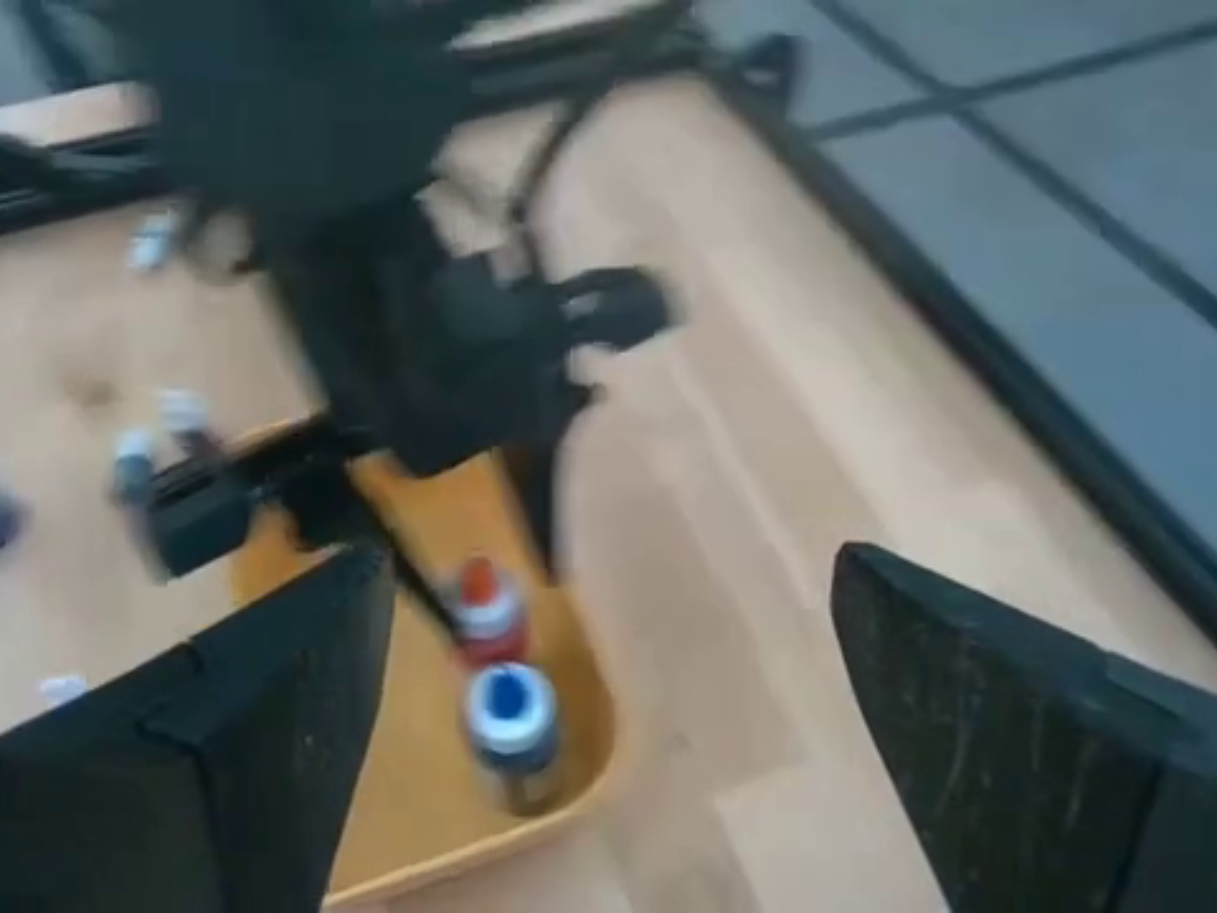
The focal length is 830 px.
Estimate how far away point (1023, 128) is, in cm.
217.4
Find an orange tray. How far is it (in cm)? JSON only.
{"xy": [427, 825], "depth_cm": 34.5}
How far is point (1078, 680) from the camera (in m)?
0.071
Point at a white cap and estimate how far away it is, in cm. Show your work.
Pixel: (508, 693)
Edge pixels: (468, 715), (554, 701)
Span in pixels = √((554 - 468)² + (715 - 701)²) = 87 px
Actual span ≈ 2.9 cm
Depth = focal length · actual span / span in pixels = 830 · 2.9 / 87 = 27.7 cm
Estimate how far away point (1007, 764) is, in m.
0.075
